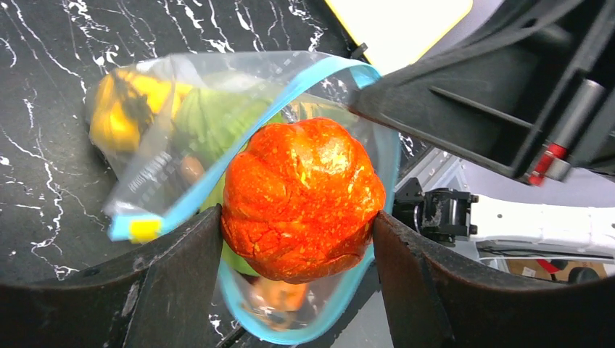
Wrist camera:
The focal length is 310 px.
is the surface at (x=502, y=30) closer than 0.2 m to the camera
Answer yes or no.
yes
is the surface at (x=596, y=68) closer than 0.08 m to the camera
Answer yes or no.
no
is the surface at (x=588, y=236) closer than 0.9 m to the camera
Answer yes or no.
yes
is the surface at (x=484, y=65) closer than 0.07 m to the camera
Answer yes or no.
no
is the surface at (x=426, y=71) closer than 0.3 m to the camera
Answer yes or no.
yes
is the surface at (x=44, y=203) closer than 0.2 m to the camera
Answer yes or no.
no
